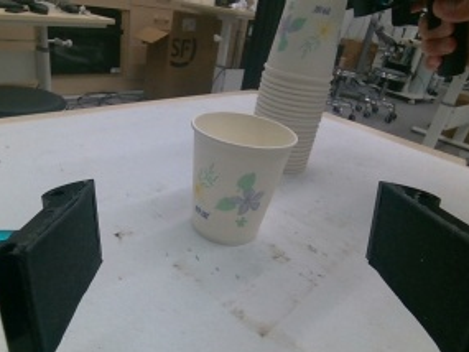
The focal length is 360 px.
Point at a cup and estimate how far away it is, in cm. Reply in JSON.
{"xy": [237, 171], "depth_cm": 22.7}
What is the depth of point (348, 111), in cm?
330.0
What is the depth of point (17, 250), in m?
0.07
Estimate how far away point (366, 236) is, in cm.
30.1
